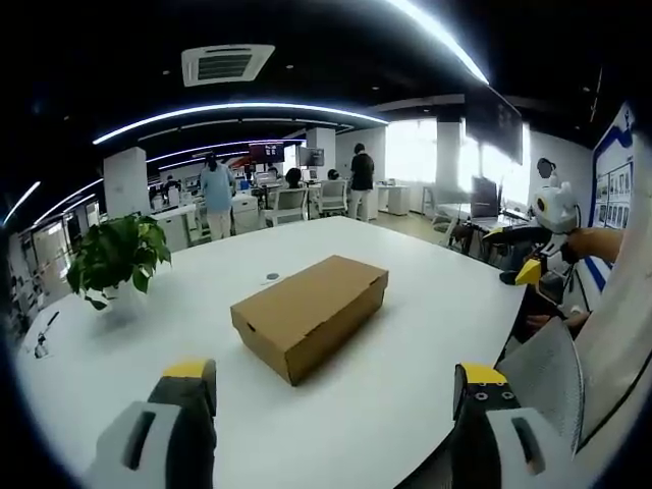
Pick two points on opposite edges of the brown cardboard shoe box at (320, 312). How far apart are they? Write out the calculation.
Real span ≈ 17.1 cm
Opposite edges: (289, 276), (345, 341)
Span in the image = √((345 - 289)² + (341 - 276)²) = 86 px
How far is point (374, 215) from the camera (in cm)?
429.7
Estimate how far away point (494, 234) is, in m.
0.289
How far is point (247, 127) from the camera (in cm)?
464.4
